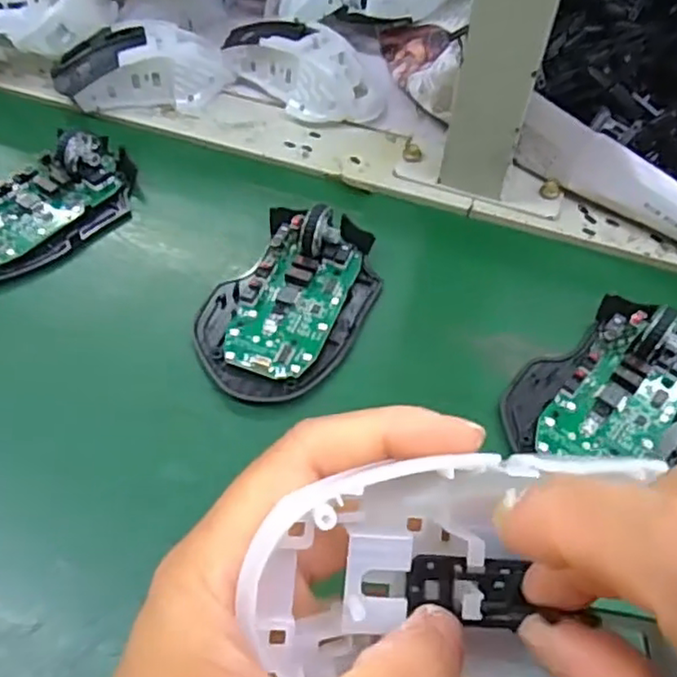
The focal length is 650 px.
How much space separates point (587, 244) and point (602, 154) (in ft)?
0.159

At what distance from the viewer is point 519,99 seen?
32.2cm

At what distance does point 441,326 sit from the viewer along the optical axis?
331 millimetres

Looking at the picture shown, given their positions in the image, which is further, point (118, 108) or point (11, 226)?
point (118, 108)

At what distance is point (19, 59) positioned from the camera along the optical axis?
0.436 m

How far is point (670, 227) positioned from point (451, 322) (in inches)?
5.18

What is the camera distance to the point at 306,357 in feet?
0.975

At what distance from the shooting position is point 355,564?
147 mm

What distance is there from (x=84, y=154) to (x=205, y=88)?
0.105m

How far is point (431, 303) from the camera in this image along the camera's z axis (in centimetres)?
34.1

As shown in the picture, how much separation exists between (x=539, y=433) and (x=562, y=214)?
0.149 m

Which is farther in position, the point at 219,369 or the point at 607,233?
the point at 607,233

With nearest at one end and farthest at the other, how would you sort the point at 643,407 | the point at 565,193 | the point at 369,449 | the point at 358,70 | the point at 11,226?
1. the point at 369,449
2. the point at 643,407
3. the point at 11,226
4. the point at 565,193
5. the point at 358,70

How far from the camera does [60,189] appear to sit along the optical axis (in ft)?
1.156

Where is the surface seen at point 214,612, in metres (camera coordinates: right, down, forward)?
(-0.025, 0.054, 0.129)

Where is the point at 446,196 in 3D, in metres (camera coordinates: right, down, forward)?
(0.063, -0.083, 0.380)

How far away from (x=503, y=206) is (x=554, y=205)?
0.029 meters

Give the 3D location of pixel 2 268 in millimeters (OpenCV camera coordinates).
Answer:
(-168, -35, 325)

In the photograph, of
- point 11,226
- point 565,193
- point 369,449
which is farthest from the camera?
point 565,193

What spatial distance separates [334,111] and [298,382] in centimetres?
19.4

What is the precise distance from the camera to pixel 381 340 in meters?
0.321

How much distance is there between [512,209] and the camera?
0.371 m

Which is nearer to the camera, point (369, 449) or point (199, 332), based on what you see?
point (369, 449)
